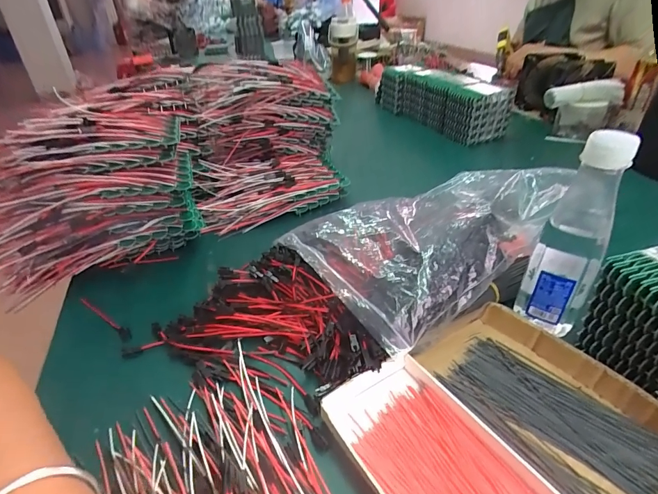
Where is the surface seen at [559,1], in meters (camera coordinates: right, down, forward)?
(0.628, -0.669, 1.085)

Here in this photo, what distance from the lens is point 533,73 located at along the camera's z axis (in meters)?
0.884

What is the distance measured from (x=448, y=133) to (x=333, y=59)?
647mm

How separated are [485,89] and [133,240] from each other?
765 millimetres

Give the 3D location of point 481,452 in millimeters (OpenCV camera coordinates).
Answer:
(112, 152, 288)

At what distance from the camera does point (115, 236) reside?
45.0 centimetres

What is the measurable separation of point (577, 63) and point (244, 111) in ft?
2.276

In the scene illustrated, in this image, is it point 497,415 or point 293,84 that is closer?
point 497,415

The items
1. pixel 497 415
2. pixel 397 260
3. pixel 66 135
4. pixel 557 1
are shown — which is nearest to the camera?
pixel 497 415

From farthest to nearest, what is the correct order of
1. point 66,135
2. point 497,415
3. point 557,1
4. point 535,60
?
1. point 557,1
2. point 535,60
3. point 66,135
4. point 497,415

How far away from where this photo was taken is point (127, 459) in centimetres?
28.2

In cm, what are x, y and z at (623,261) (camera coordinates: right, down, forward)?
(24.1, 1.2, 32.5)

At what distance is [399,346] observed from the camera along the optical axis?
320mm

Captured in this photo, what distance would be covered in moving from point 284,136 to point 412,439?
50.6 cm

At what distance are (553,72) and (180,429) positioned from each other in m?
0.921

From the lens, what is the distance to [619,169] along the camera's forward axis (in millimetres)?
294

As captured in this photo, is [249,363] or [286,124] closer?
[249,363]

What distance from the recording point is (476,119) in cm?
75.0

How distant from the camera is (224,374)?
349 mm

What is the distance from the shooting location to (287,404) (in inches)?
12.94

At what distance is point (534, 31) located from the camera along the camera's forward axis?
1160 mm

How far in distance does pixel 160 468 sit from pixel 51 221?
30.0 centimetres
